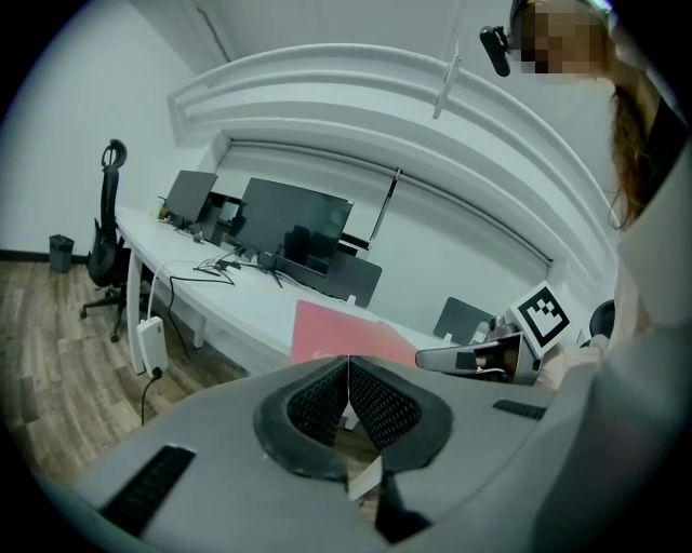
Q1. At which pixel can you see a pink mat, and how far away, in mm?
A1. column 347, row 333, 474 mm

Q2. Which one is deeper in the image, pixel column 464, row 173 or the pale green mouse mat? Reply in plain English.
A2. This photo doesn't show any pale green mouse mat.

